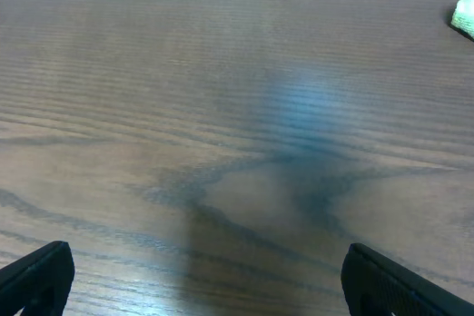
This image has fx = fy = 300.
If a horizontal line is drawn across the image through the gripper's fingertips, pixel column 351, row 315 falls below it.
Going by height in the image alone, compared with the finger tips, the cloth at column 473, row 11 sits higher.
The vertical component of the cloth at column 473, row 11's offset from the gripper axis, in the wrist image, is 7.1 centimeters up.
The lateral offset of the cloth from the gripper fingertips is 22.0 centimeters right.
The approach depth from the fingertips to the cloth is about 19.5 centimeters.
